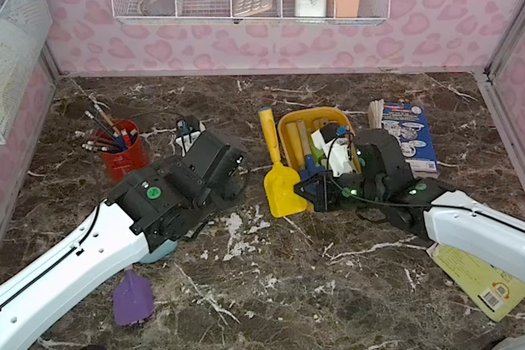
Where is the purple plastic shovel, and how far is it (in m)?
(134, 296), 0.861 m
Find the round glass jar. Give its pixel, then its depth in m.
(160, 2), 0.945 m
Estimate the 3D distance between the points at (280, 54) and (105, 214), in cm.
82.3
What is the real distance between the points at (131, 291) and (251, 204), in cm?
29.1
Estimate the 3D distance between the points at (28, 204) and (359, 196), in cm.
70.7
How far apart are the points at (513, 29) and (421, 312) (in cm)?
72.9
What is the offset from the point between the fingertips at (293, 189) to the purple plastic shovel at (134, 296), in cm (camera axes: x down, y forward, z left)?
20.4, 1.6, 29.7
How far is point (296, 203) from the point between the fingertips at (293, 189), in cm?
2.7
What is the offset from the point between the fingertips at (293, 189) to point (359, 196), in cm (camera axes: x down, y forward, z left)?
-0.7, -10.9, -9.5
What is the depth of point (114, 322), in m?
0.825
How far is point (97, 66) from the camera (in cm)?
126.6
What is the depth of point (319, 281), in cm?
88.1
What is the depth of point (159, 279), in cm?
88.7
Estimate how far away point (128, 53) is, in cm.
122.5
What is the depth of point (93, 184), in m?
1.026
